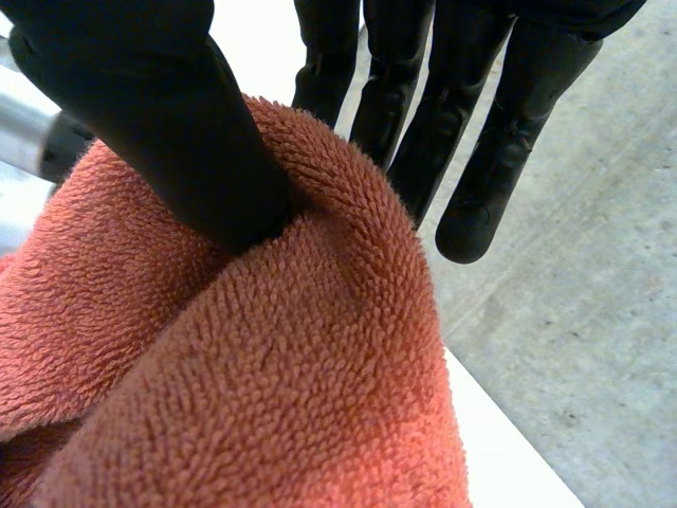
| nearer of the point at (x=377, y=138) and the point at (x=537, y=287) | The point at (x=377, y=138). |
| nearer of the point at (x=638, y=213) and the point at (x=384, y=106) | The point at (x=384, y=106). |
| nearer of the point at (x=492, y=397) and the point at (x=482, y=438) | The point at (x=482, y=438). |
| the point at (x=633, y=132) range from camera | 22.6 in. |
| direct distance the point at (x=492, y=397)–the point at (x=482, y=438) | 5.0 in. |
